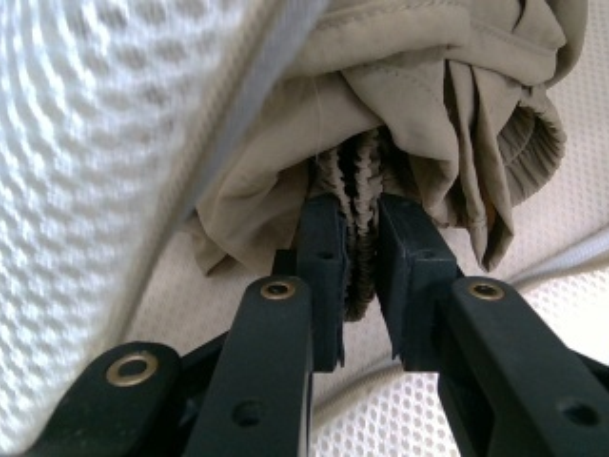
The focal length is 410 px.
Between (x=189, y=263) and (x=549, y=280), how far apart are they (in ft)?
0.45

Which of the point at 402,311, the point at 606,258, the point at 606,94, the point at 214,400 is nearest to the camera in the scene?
the point at 214,400

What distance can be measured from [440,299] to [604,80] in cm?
18.9

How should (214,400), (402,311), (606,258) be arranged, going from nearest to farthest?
1. (214,400)
2. (402,311)
3. (606,258)

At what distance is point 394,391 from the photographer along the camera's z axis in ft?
0.45

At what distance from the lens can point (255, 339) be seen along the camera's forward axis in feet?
0.19

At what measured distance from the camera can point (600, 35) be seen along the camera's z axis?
0.20 m

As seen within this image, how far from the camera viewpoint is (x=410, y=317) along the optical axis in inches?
3.00

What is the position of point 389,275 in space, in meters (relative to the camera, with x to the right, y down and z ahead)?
(0.018, 0.010, 0.087)

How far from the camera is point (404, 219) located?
88 mm

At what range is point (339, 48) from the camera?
7.0 cm

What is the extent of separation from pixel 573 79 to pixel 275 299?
0.660 feet

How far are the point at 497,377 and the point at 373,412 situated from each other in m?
0.09

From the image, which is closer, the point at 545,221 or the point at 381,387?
the point at 381,387

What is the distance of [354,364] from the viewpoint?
14.3 cm

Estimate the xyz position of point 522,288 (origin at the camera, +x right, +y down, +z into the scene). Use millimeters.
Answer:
(82, 23, 150)

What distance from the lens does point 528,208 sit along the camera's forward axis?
0.548 feet

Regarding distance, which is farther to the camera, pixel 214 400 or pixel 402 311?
pixel 402 311

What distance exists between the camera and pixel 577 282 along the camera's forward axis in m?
0.15

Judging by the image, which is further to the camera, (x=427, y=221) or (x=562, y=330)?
(x=562, y=330)

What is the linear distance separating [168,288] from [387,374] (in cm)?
8.3

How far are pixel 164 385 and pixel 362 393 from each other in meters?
0.10

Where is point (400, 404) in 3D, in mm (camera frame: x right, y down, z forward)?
(32, 59, 135)
